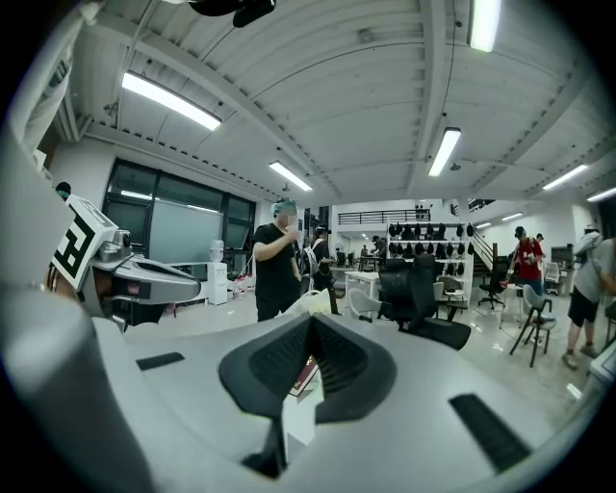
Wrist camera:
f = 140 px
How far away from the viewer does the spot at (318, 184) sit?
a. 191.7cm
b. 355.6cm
b.
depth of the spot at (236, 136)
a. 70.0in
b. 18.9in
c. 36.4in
a.
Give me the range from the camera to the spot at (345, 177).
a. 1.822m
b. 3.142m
b.
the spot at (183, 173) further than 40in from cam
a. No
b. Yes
b.
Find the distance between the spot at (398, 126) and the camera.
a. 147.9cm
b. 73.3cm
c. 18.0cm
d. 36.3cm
a.
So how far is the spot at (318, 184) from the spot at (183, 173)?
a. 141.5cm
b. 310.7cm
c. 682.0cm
b.
